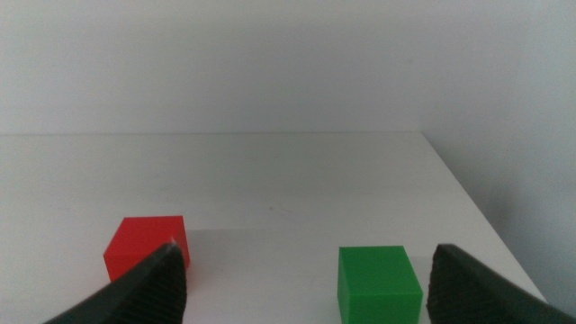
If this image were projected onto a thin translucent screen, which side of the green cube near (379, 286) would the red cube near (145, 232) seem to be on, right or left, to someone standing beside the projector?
Left.
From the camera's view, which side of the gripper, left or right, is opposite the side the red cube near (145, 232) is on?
Right.
